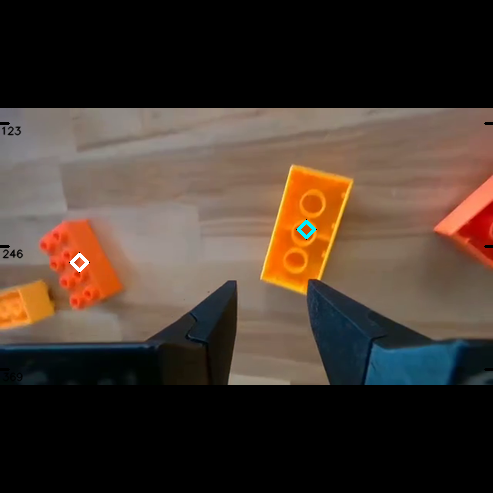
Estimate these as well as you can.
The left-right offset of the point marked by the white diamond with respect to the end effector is 5.5 inches to the left.
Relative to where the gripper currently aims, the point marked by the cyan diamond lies 0.8 inches to the right and 0.7 inches up.
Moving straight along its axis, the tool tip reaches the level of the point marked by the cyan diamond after 1.4 inches.
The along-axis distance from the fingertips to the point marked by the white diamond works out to 2.9 inches.
